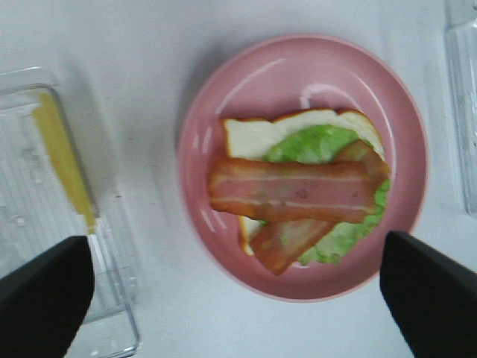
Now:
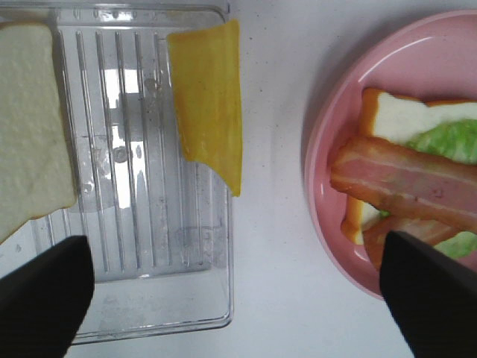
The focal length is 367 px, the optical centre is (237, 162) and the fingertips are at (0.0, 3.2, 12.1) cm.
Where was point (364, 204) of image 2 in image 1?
[244, 218]
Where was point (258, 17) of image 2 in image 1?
[108, 79]
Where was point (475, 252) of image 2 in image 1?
[362, 239]
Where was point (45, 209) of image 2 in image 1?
out of view
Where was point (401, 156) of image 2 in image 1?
[258, 170]
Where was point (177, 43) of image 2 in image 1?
[40, 116]
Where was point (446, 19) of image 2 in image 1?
[269, 46]
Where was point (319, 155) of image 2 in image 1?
[194, 183]
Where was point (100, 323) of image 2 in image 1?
out of view
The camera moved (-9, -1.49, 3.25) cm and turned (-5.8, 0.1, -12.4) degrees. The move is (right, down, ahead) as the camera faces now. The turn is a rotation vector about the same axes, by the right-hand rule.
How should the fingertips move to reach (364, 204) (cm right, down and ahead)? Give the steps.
Match in image 1: (244, 218)
Lens distortion: small
Without the rotation = (244, 218) rotated by (5.8, -0.1, 12.4) degrees = (235, 181)
Parallax in x = 235 - 364 = -129 px
Pixels from centre = 235 - 237 = -2 px
Depth = (focal length * move right - pixels from centre * move ahead) / parallax = (367 * (-9) - (-2) * 3.25) / (-129) = (-3303 - (-6.5)) / (-129) = -3296.5 / (-129) = 25.6 cm
Right of the camera = (x - centre x) * depth / focal length = (364 - 237) * 25.6 / 367 = 8.9 cm
Down from the camera = (y - centre y) * depth / focal length = (204 - 162) * 25.6 / 367 = 2.9 cm
Offset = (right, down, depth) - fingertips = (8.9, 2.9, 25.6) - (0.0, 3.2, 12.1) = (8.9, -0.3, 13.5) cm
Between the fingers? no
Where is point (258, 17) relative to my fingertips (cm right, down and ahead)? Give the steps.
Match in image 1: (108, 79)
Lens distortion: small
Without the rotation = (108, 79) rotated by (5.8, -0.1, 12.4) degrees = (129, 12)
Parallax in x = 129 - 258 = -129 px
Pixels from centre = 129 - 237 = -108 px
Depth = (focal length * move right - pixels from centre * move ahead) / parallax = (367 * (-9) - (-108) * 3.25) / (-129) = (-3303 - (-351)) / (-129) = -2952 / (-129) = 22.9 cm
Right of the camera = (x - centre x) * depth / focal length = (258 - 237) * 22.9 / 367 = 1.3 cm
Down from the camera = (y - centre y) * depth / focal length = (17 - 162) * 22.9 / 367 = -9.0 cm
Offset = (right, down, depth) - fingertips = (1.3, -9.0, 22.9) - (0.0, 3.2, 12.1) = (1.3, -12.2, 10.8) cm
Between the fingers? no
